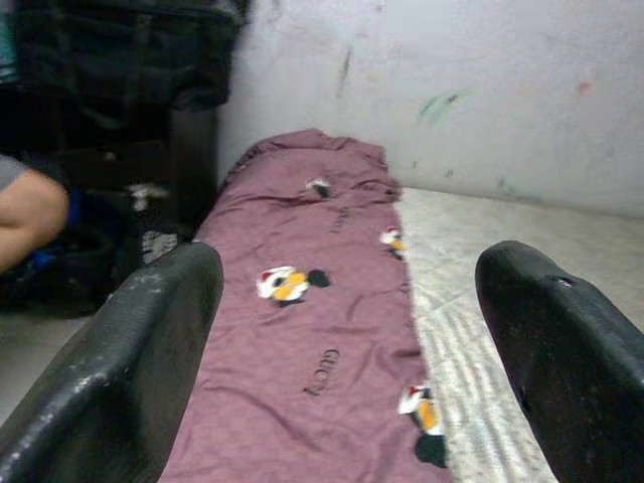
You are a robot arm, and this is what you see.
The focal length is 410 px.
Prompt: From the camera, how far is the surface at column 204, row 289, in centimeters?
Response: 8.9 cm

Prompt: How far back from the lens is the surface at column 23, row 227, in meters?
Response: 0.764 m

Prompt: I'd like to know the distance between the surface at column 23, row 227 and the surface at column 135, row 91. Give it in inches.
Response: 14.4 in

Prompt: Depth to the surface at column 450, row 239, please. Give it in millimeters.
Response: 1050 mm

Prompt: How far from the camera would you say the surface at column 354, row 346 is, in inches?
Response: 25.0 in

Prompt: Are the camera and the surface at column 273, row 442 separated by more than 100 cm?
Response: no

